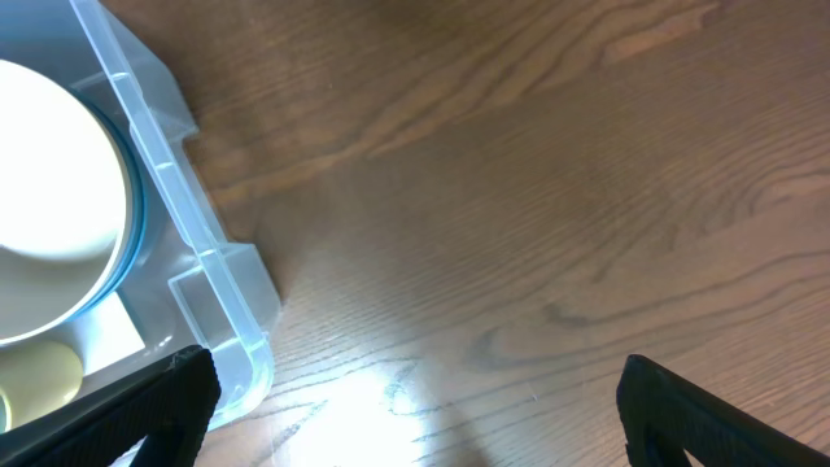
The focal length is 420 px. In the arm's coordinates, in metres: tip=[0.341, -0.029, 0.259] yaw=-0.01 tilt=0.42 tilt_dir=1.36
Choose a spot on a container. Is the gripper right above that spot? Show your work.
Container: at (197, 292)
Where the gripper would land: (383, 268)
Offset right in the image ≈ -0.153 m
Offset up in the image ≈ -0.020 m
Image right, in the arm's axes = (cos(yaw), sin(yaw)) = (cos(-0.01), sin(-0.01)) = (1.000, -0.010)
Image up, in the arm's axes = (-sin(yaw), cos(yaw)) = (0.010, 1.000)
Move = offset right × image right + offset up × image up = -0.153 × (1.000, -0.010) + (-0.020) × (0.010, 1.000) = (-0.153, -0.018) m
Target = tip + move = (0.341, -0.029) + (-0.153, -0.018) = (0.188, -0.047) m
Distance to move = √((-0.153)² + (-0.018)²) = 0.154 m
Lined up (within 0.02 m)? 0.154 ≥ 0.02, so no
